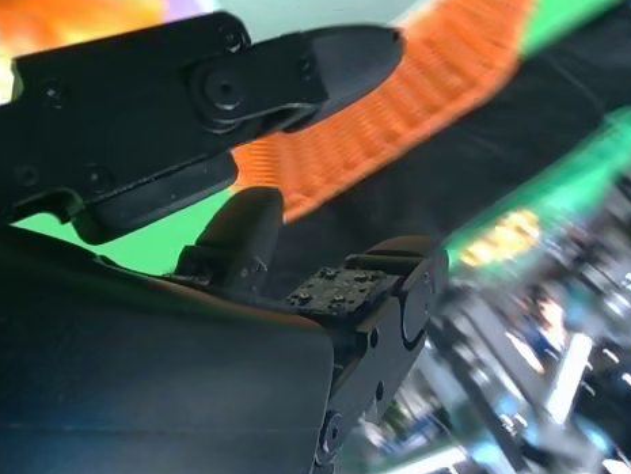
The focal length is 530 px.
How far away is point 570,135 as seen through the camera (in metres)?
0.998

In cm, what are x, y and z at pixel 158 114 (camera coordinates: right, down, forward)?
(-2.3, -1.8, 7.8)

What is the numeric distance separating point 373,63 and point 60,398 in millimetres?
76

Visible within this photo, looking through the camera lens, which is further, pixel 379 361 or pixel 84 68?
pixel 379 361

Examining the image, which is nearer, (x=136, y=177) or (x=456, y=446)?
(x=136, y=177)

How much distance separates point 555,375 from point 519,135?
83.8 cm

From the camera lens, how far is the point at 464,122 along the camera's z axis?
1081 mm

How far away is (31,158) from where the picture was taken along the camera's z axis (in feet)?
0.228

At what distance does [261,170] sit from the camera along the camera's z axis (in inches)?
19.88

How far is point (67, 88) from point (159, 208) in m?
0.022

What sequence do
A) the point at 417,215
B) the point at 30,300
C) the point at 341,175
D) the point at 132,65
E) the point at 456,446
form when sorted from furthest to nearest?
the point at 456,446, the point at 417,215, the point at 341,175, the point at 132,65, the point at 30,300

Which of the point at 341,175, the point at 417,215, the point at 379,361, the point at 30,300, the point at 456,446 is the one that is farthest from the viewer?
the point at 456,446

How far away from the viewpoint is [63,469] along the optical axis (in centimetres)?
5.7

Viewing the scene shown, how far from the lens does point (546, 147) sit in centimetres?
100.7

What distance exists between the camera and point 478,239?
1.067m

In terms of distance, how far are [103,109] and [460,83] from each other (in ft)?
1.593

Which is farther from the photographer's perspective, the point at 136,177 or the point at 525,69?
the point at 525,69

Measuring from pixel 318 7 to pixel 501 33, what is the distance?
0.764 ft

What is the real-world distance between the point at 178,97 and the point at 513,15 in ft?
1.534

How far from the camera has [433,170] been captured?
3.426ft

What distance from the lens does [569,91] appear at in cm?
102.8

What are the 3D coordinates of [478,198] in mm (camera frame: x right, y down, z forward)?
(316, -74, 1002)

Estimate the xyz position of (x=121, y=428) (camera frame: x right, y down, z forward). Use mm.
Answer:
(-21, 21, 61)
